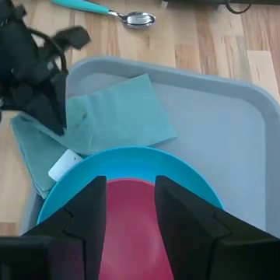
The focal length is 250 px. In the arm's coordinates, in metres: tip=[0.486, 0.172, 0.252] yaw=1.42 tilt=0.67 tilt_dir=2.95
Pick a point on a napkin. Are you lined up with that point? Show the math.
Napkin: pixel (114, 115)
Going straight down, the gripper lands at: (108, 211)
Error right in the image: about 0.009 m
Error up in the image: about 0.143 m
Image right, in the arm's axes = (cos(yaw), sin(yaw)) = (cos(1.42), sin(1.42)) = (0.150, 0.989)
Image up, in the arm's axes = (-sin(yaw), cos(yaw)) = (-0.989, 0.150)
Move = error right * image right + error up * image up = 0.009 * (0.150, 0.989) + 0.143 * (-0.989, 0.150) = (-0.140, 0.030) m
Goal = tip + move = (0.486, 0.172) + (-0.140, 0.030) = (0.346, 0.202) m
Distance to move = sqrt((-0.140)^2 + 0.030^2) = 0.143 m
Lined up (within 0.02 m)? 0.143 >= 0.02, so no
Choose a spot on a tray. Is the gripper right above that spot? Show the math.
Tray: pixel (230, 148)
Going straight down, the gripper lands at: (108, 211)
Error right in the image: about 0.190 m
Error up in the image: about 0.097 m
Image right, in the arm's axes = (cos(yaw), sin(yaw)) = (cos(1.42), sin(1.42)) = (0.150, 0.989)
Image up, in the arm's axes = (-sin(yaw), cos(yaw)) = (-0.989, 0.150)
Move = error right * image right + error up * image up = 0.190 * (0.150, 0.989) + 0.097 * (-0.989, 0.150) = (-0.067, 0.202) m
Goal = tip + move = (0.486, 0.172) + (-0.067, 0.202) = (0.419, 0.374) m
Distance to move = sqrt((-0.067)^2 + 0.202^2) = 0.213 m
Lined up (within 0.02 m)? 0.213 >= 0.02, so no
